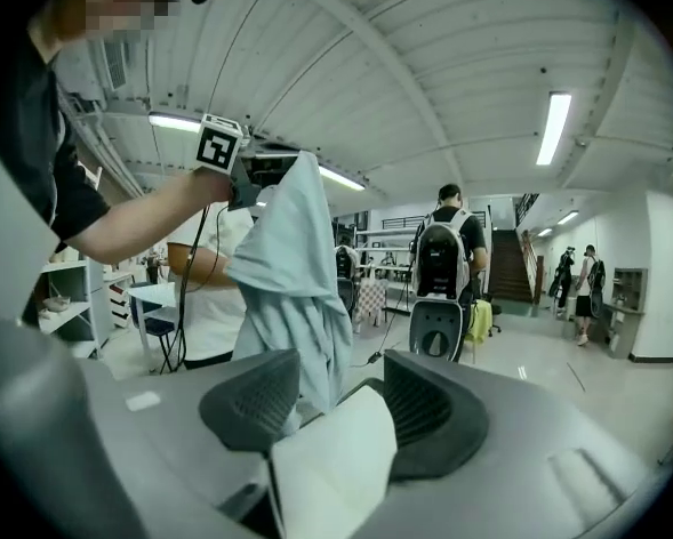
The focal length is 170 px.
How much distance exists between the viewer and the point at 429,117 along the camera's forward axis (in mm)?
1335

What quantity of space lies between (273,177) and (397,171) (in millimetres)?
3419

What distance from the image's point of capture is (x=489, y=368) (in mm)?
1406

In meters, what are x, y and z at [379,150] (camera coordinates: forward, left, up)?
(2.356, -0.678, 1.891)

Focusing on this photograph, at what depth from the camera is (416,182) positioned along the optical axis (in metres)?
3.25

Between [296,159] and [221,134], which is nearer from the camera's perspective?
[221,134]

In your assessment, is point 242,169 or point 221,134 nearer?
point 221,134

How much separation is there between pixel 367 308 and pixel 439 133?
2593mm

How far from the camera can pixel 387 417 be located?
12.52 inches

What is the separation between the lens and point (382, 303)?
283.9cm

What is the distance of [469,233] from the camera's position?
0.94 metres

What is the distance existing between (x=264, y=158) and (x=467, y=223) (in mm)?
1183

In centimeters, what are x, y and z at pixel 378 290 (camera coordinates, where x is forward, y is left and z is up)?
(277.3, -69.3, -35.0)

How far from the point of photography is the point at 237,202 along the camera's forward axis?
28.7 centimetres

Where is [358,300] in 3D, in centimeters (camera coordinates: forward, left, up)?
(249.5, -31.7, -46.3)

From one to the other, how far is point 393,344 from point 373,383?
6.057 ft

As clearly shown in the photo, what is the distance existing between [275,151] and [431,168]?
3.43m

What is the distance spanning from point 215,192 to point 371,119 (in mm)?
2367

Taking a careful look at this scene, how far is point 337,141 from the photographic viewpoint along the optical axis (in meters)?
2.21

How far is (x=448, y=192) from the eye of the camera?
1098 mm
